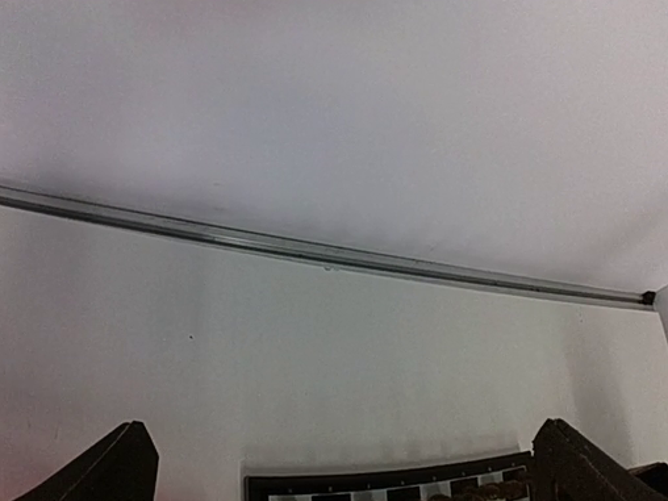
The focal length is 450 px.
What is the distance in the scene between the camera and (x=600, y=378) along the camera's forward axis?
50.6 cm

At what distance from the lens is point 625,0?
21.3cm

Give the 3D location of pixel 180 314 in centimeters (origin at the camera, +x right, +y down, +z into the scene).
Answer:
(-12.4, 5.3, 34.5)

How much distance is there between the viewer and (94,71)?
250 mm

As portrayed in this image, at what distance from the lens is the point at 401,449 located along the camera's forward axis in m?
0.362

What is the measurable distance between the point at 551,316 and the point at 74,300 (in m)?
0.526

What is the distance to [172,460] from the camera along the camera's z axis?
28.8 cm

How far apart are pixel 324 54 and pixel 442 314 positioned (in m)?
0.294

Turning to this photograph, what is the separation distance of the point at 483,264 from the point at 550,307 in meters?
0.114

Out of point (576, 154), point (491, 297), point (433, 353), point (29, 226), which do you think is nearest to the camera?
point (29, 226)

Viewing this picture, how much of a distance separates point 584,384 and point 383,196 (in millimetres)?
364

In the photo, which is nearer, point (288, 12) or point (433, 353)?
point (288, 12)

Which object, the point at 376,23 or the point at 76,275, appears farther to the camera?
the point at 76,275

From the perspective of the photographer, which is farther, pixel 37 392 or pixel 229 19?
pixel 37 392

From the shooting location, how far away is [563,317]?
1.736ft

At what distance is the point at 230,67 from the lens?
0.262 meters

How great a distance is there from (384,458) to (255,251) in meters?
0.221

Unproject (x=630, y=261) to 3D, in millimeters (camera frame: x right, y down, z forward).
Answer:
(428, 21, 550)

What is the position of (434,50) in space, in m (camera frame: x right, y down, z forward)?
(0.063, -0.125, 0.257)

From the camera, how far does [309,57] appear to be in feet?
0.849

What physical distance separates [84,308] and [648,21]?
46.7 cm

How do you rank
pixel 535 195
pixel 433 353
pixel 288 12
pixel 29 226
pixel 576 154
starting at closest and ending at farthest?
pixel 288 12 → pixel 29 226 → pixel 576 154 → pixel 535 195 → pixel 433 353

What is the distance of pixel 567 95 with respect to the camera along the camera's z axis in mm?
288
